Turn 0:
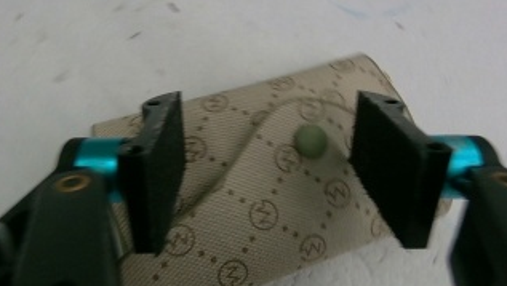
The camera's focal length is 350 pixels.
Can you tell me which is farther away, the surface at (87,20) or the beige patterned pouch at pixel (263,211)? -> It would be the surface at (87,20).
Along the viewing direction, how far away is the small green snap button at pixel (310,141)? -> Roughly 0.10 metres from the viewpoint.
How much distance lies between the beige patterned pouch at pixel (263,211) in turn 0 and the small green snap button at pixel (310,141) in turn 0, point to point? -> The distance is about 0.02 metres.
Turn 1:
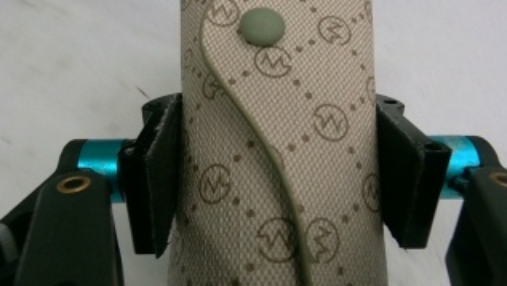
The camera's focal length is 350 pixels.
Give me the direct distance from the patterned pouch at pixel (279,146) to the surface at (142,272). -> It's about 0.08 metres.
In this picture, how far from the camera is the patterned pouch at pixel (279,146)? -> It's 0.08 metres away.
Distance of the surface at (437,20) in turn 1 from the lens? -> Close to 0.17 metres.
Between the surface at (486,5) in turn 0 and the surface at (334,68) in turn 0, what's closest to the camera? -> The surface at (334,68) in turn 0, it seems.
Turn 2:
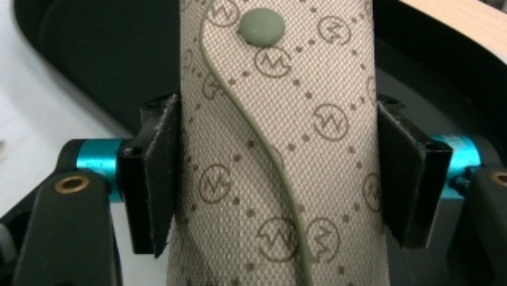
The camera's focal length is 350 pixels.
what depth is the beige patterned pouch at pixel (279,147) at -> About 0.08 metres from the camera.
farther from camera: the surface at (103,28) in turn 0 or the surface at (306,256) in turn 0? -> Probably the surface at (103,28) in turn 0.
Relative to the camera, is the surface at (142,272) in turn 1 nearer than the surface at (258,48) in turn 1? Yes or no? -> No
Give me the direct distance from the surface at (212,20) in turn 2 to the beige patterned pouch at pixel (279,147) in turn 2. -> Around 0.04 metres, point to point.
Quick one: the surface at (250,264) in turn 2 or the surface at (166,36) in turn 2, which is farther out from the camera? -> I think the surface at (166,36) in turn 2.
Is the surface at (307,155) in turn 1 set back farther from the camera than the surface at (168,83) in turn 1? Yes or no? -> No
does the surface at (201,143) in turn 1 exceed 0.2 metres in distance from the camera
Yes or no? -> No
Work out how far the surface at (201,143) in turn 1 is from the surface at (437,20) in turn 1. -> Estimated: 0.15 metres.
